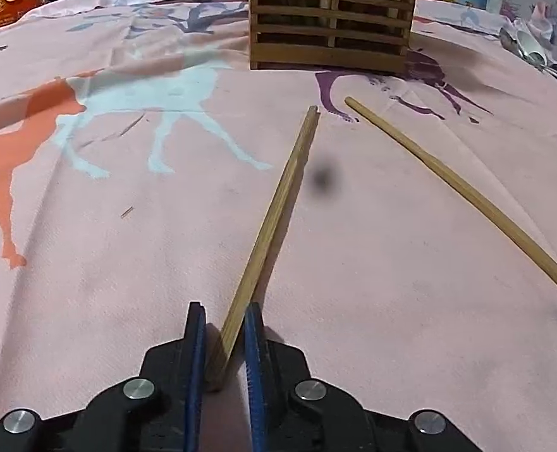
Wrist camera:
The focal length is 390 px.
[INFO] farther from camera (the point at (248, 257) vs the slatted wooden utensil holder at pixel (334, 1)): the slatted wooden utensil holder at pixel (334, 1)
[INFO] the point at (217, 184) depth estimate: 187 mm
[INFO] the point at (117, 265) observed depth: 141 mm
